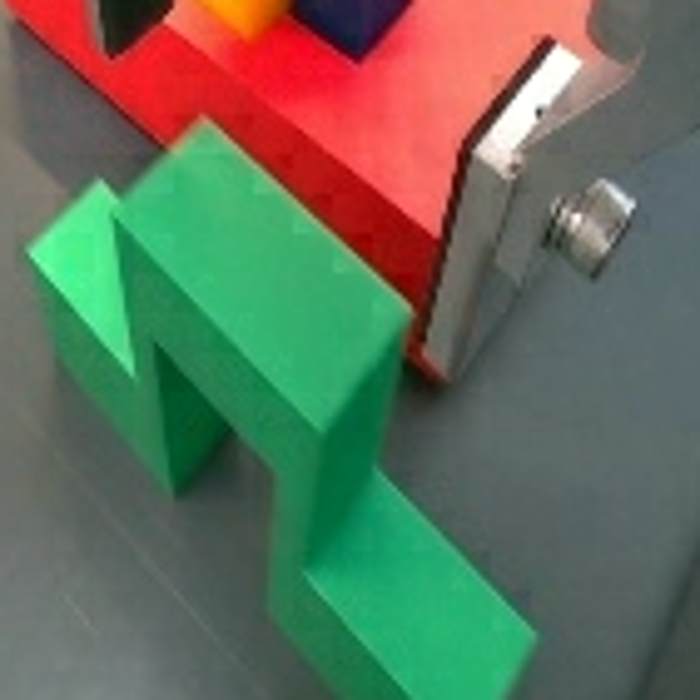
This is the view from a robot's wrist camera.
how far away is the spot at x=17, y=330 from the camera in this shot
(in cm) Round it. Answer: 26 cm
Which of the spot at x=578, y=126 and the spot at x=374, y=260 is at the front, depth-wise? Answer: the spot at x=578, y=126
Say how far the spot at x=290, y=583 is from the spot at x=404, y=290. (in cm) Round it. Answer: 8 cm
